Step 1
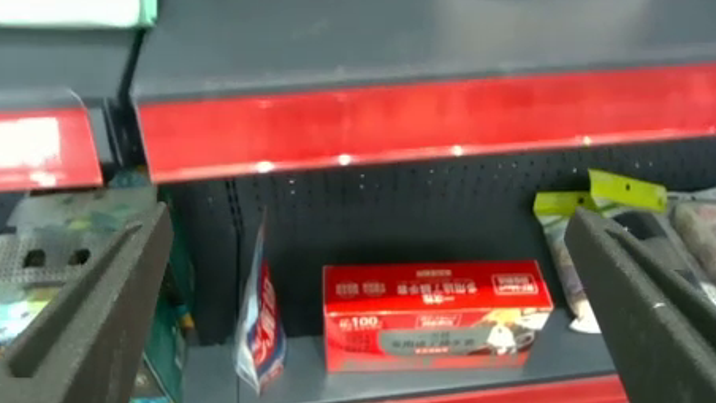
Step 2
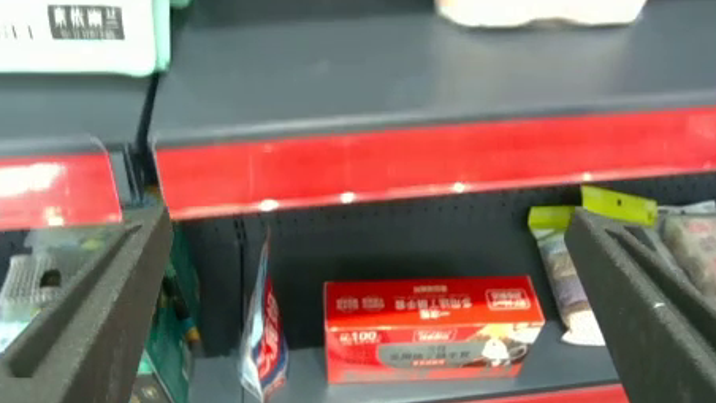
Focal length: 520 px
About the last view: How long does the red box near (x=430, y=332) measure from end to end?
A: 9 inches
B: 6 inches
A
